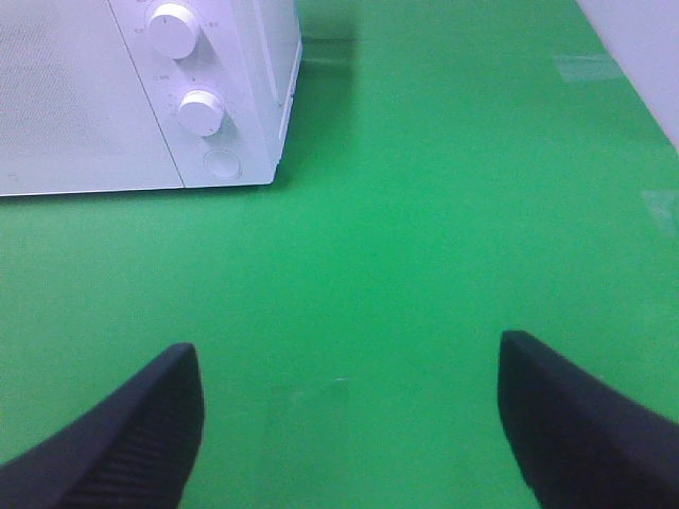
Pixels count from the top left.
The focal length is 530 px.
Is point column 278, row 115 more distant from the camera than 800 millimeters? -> no
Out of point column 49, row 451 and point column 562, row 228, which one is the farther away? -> point column 562, row 228
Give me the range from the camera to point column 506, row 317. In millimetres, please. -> 430 millimeters
